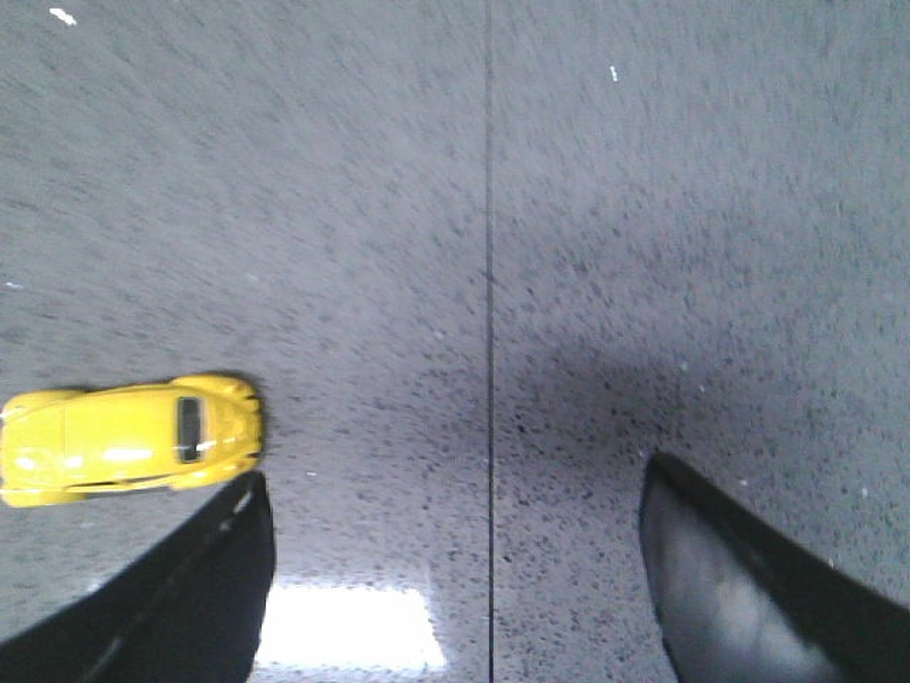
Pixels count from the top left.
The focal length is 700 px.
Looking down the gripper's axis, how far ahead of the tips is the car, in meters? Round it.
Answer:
0.15
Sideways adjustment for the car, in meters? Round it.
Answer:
left 0.11
